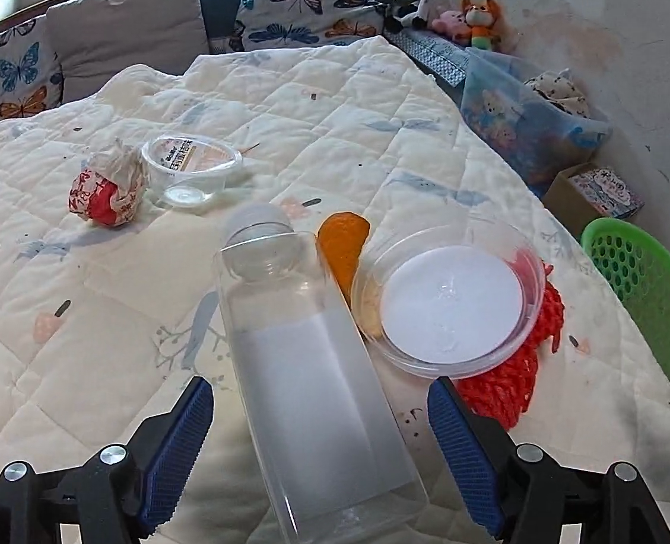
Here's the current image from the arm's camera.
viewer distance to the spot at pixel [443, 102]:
396 mm
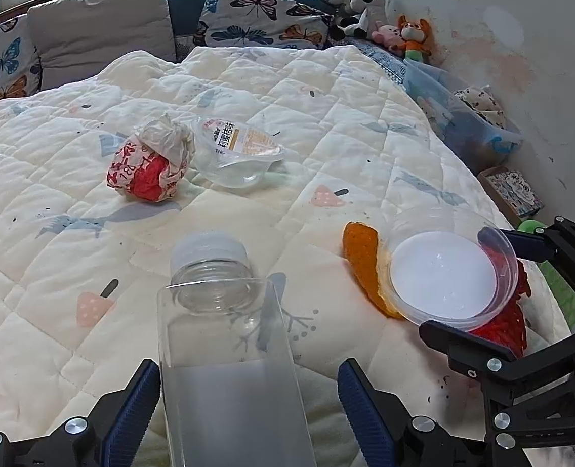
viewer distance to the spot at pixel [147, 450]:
107 mm
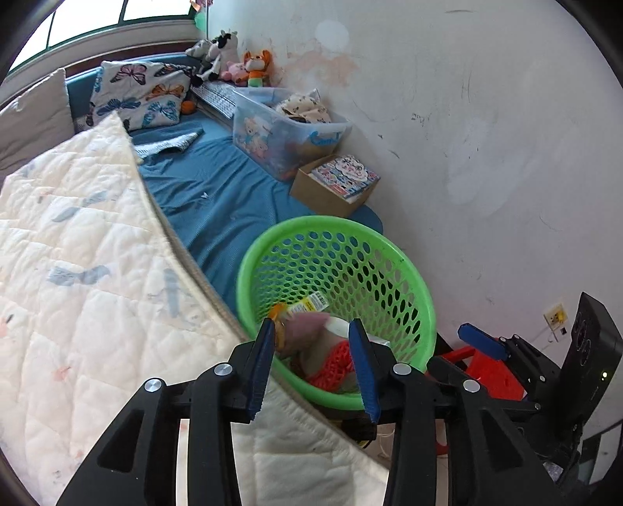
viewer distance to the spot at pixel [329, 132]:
742 mm
